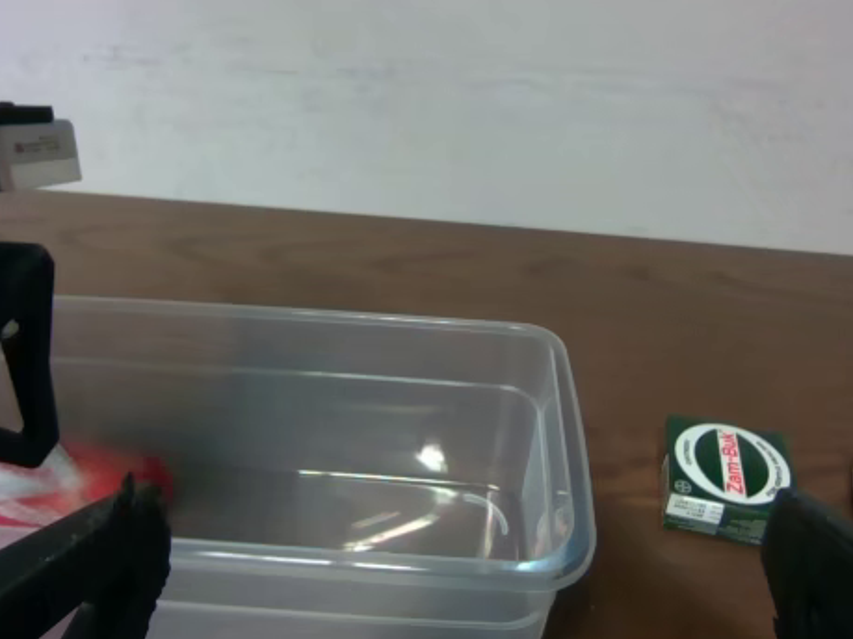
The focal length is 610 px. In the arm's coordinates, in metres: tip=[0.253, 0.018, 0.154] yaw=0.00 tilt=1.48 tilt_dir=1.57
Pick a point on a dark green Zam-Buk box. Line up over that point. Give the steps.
Dark green Zam-Buk box: at (725, 482)
Spot straight below the gripper: below the picture
Error right in the picture ~ 0.125 m
Error up in the picture ~ 0.150 m
Picture right, in the arm's axes = (cos(yaw), sin(yaw)) = (cos(0.00), sin(0.00)) = (1.000, 0.000)
Picture up, in the arm's axes = (-sin(yaw), cos(yaw)) = (0.000, 1.000)
Move = error right * picture right + error up * picture up = 0.125 * (1.000, 0.000) + 0.150 * (0.000, 1.000) = (0.125, 0.150) m
New position = tip + move = (0.253, 0.018) + (0.125, 0.150) = (0.378, 0.168) m
Length of the move = sqrt(0.125**2 + 0.150**2) = 0.195 m
Already lined up (within 0.02 m)? 0.195 >= 0.02, so no
